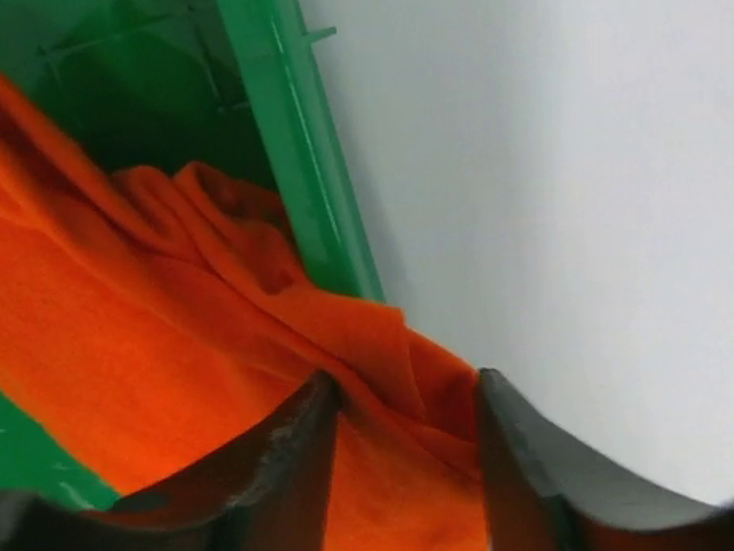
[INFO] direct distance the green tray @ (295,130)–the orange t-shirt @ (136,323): 6.0 centimetres
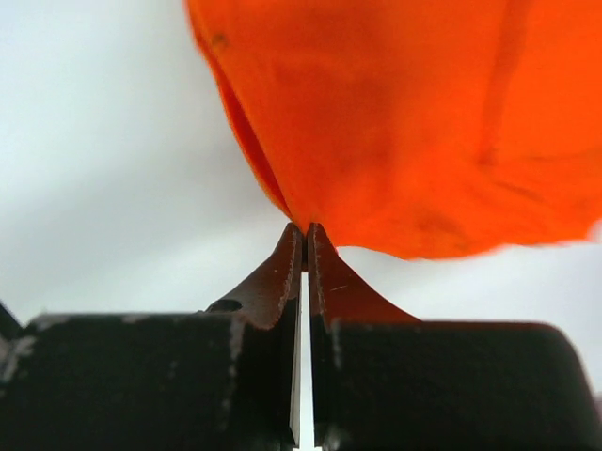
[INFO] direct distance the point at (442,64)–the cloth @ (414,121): 3.6 centimetres
